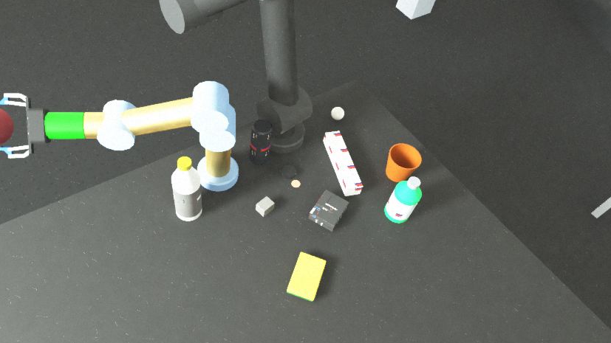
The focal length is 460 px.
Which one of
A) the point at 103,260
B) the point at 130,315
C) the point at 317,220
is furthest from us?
the point at 317,220

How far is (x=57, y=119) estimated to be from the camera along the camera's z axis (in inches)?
39.82

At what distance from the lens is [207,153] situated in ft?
3.655

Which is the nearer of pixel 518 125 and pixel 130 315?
pixel 130 315

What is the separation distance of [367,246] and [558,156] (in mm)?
1889

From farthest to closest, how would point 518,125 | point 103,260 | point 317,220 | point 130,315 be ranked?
point 518,125 → point 317,220 → point 103,260 → point 130,315

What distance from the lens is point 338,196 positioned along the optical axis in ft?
3.939

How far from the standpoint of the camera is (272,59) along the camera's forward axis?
110.5cm

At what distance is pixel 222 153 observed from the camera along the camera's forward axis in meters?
1.101

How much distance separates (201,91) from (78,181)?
1.282 metres

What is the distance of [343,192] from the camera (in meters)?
1.243

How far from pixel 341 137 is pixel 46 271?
31.58 inches

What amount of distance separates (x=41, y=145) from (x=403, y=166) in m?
1.665

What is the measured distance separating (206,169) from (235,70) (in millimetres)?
1504

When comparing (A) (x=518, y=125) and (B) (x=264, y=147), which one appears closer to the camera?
(B) (x=264, y=147)

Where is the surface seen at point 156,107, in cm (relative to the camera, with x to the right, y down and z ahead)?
(-33.3, -14.3, 102.1)

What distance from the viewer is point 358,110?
1.447m

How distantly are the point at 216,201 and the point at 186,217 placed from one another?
9.3 centimetres

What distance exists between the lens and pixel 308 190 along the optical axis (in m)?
1.234

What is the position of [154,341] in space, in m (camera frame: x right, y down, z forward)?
(-0.313, 0.351, 0.950)

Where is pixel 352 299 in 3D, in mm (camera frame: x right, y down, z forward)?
(108, 299, 1068)

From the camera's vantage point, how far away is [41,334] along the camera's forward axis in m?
0.925
